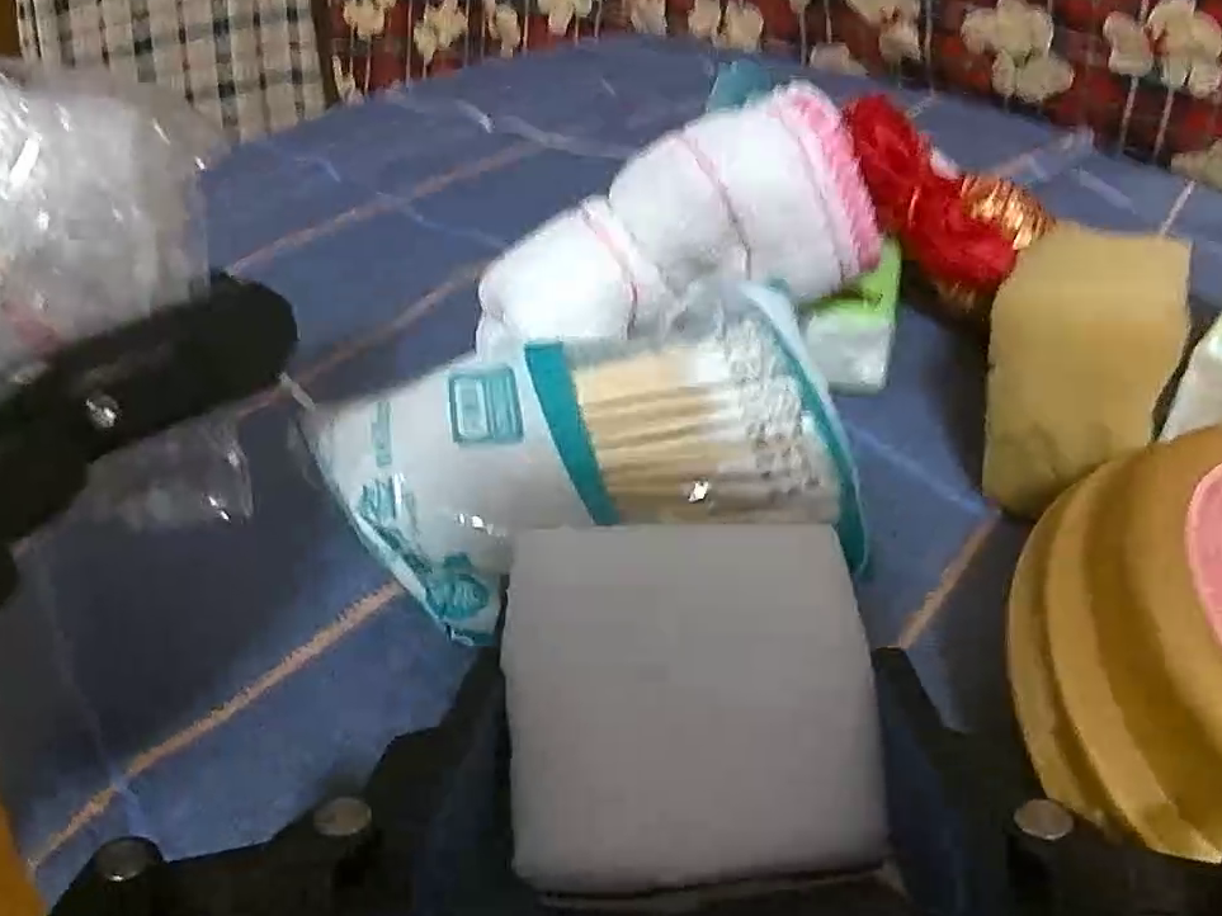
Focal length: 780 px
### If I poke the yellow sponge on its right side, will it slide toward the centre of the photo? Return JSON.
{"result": "yes"}

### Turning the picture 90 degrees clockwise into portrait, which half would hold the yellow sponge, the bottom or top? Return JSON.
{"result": "bottom"}

